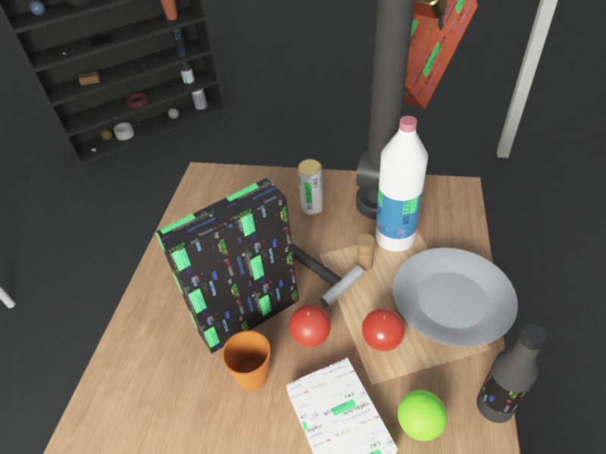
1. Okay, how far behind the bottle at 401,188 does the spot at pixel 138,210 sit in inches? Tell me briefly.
Depth difference is 49.3 in.
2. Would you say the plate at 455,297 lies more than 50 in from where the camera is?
No
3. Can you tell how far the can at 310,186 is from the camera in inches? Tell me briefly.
The can at 310,186 sits about 42.2 in away.
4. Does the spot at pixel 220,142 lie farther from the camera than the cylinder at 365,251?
Yes
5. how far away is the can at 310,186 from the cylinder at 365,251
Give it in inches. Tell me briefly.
roughly 8.1 in
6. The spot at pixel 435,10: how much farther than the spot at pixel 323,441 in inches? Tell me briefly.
My estimate is 10.5 in.
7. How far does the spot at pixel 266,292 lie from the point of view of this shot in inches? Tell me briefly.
34.9 in or so.
